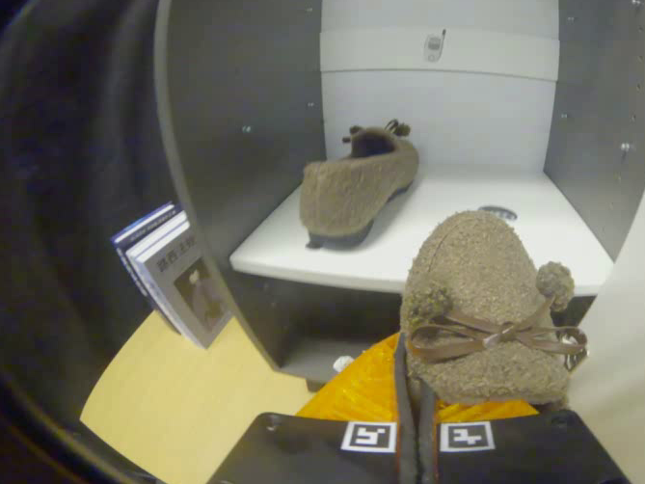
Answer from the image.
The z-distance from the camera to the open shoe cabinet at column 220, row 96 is 23.9 cm.
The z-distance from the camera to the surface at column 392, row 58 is 36.1 cm.
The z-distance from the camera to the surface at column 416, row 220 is 28.6 cm.
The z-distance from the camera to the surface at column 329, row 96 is 43.0 cm.
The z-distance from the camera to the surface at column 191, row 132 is 22.1 cm.
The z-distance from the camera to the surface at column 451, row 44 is 31.8 cm.
